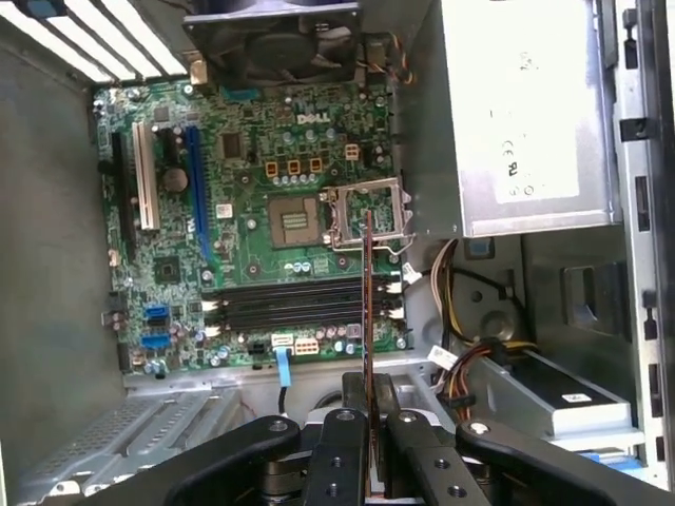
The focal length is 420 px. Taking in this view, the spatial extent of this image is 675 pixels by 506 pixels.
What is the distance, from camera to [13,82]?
26.4 centimetres

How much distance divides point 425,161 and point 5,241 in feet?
0.86

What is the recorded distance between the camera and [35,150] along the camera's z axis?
0.912 feet

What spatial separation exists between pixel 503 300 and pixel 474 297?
0.03 meters

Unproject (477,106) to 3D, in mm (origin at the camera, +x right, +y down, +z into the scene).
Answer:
(70, -76, 208)

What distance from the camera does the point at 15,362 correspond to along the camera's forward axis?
0.798 ft

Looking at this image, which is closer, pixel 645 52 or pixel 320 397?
pixel 645 52

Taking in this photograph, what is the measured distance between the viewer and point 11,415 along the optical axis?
237mm

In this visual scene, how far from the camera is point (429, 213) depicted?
27.6 cm

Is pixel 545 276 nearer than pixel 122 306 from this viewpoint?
Yes

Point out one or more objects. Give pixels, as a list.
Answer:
- ram (368, 286)

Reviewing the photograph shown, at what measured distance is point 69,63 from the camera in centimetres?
30.7

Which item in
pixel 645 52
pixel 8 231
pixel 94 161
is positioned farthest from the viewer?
pixel 94 161

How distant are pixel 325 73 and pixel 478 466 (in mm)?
262

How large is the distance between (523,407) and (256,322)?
0.21 meters

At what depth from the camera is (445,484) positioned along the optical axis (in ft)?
0.26

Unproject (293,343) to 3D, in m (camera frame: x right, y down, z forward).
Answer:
(-0.037, 0.071, 0.349)

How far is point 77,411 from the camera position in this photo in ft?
0.96
